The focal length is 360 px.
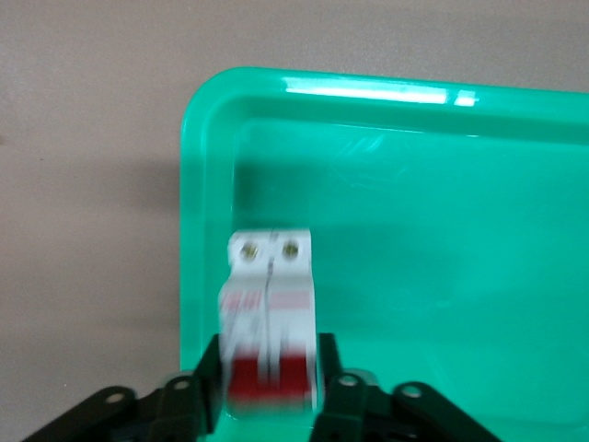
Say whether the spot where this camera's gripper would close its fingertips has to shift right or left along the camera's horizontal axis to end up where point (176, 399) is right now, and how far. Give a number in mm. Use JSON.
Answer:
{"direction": "left", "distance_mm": 26}

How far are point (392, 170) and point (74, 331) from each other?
0.24 metres

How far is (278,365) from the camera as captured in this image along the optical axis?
5.05 inches

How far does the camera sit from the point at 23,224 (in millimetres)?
231

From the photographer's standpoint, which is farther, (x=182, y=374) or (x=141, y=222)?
(x=141, y=222)

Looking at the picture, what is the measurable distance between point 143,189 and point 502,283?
0.778 ft

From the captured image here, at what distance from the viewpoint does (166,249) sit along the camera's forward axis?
23.2 cm

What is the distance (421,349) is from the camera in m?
0.24

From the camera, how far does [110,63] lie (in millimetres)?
206

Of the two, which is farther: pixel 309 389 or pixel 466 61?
pixel 466 61

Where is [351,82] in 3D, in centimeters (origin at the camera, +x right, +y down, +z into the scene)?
(2.7, -7.0, 17.8)

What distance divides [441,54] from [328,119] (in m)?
0.07

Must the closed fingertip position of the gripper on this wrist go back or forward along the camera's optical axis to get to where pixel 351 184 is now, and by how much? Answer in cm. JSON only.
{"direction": "forward", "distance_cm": 5.2}

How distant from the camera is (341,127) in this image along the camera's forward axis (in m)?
0.21

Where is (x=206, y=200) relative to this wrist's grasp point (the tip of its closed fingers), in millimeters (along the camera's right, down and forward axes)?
(-40, -72, 37)

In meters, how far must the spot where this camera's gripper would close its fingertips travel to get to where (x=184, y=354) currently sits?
0.09

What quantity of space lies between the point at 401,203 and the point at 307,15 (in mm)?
120

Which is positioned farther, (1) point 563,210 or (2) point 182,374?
(1) point 563,210

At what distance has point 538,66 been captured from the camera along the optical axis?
19.9 centimetres

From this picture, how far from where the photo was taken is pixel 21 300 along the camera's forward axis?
244 millimetres

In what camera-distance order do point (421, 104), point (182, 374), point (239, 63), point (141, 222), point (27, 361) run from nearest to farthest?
point (182, 374) < point (421, 104) < point (239, 63) < point (141, 222) < point (27, 361)

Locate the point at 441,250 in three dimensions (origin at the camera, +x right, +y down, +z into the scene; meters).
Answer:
(0.091, 0.017, 0.224)

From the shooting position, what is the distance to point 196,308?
215 millimetres

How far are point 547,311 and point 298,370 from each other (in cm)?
19.3

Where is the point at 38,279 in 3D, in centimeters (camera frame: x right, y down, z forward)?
(-17.6, 3.9, 24.0)

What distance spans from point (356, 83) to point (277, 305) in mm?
117

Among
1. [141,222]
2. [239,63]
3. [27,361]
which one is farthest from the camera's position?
[27,361]
